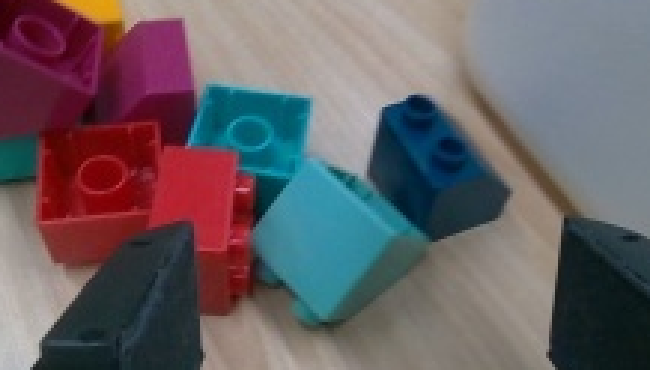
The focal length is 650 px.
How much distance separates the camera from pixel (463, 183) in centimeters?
Approximately 17 centimetres
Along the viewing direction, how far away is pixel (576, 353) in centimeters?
Approximately 9 centimetres
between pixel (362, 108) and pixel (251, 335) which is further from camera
Pixel (362, 108)
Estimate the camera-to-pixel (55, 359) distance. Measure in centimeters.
Approximately 7 centimetres
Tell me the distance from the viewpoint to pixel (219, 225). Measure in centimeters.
Approximately 15 centimetres
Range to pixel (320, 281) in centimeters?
Approximately 16 centimetres
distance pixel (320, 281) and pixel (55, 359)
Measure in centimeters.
Approximately 10 centimetres
